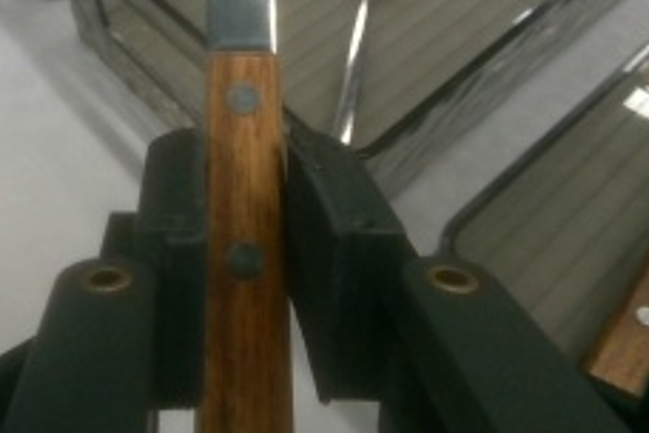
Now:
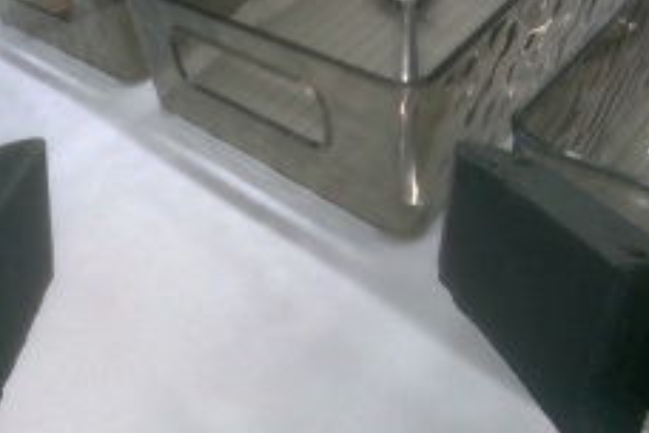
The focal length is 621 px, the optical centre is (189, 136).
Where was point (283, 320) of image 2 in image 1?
hidden
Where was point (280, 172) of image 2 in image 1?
hidden
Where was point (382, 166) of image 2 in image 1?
hidden
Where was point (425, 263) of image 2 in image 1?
hidden
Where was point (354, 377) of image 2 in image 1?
hidden
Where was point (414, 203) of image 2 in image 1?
hidden
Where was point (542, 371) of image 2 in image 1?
on the gripper
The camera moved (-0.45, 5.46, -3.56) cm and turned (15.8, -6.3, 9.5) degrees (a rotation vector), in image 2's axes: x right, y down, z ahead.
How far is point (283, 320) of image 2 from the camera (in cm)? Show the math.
Same point in image 1: hidden, so can't triangulate
Depth by eye ≈ 22.0 cm
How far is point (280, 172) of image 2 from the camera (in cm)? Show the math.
Same point in image 1: hidden, so can't triangulate
Depth by eye ≈ 26.8 cm
